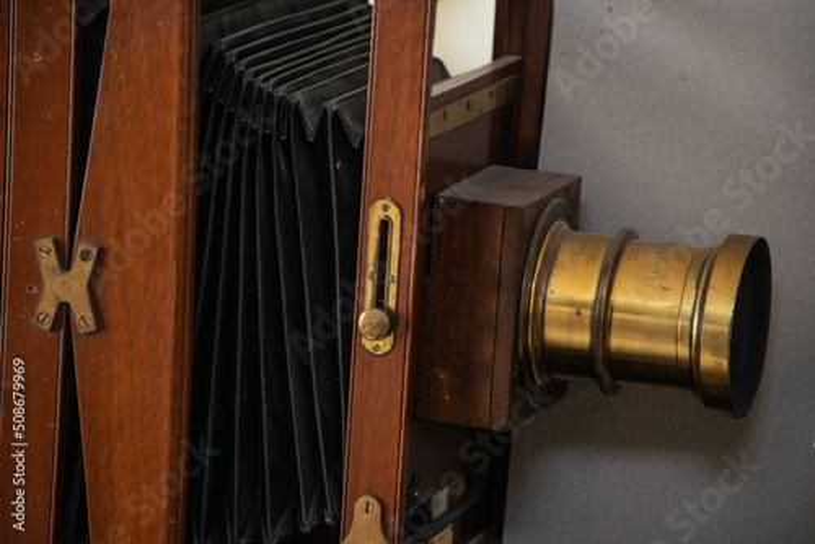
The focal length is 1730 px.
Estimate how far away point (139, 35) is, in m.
0.895
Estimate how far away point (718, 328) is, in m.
0.872
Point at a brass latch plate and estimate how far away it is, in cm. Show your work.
Position in the image: (382, 277)
Edges: (375, 354), (387, 199)
Apparent size = √((387 - 375)² + (354 - 199)²) = 155 px
Actual size ≈ 7.8 cm
Distance from the camera = focal length · actual size / apparent size = 1730 · 7.8 / 155 = 87.1 cm
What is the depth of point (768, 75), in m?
0.987
